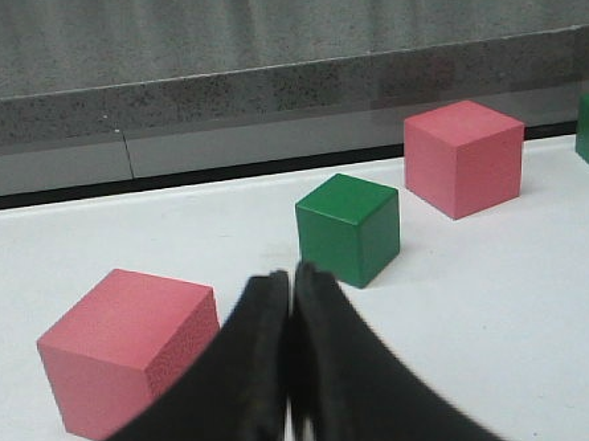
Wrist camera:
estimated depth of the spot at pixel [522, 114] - 551 mm
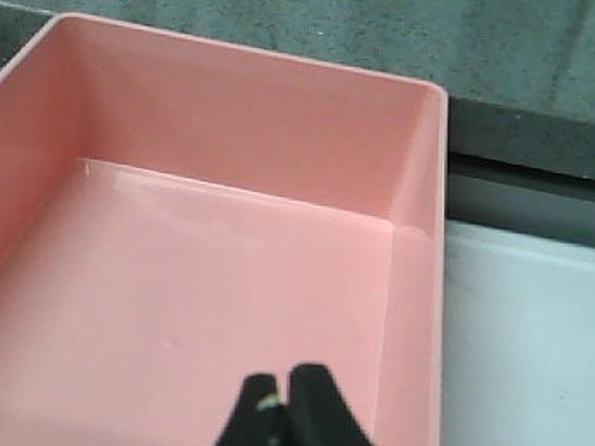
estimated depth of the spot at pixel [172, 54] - 504 mm
